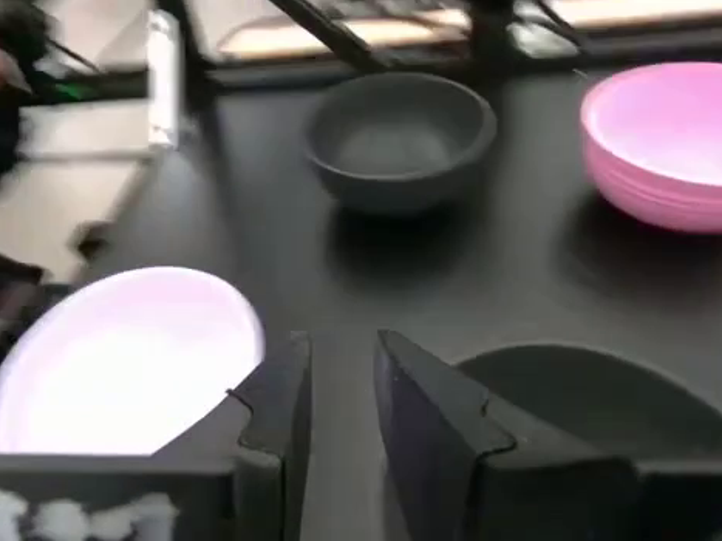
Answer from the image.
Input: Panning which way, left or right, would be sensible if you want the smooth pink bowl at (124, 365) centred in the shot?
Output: left
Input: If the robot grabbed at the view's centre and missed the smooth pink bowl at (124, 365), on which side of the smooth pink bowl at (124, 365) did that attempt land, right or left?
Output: right
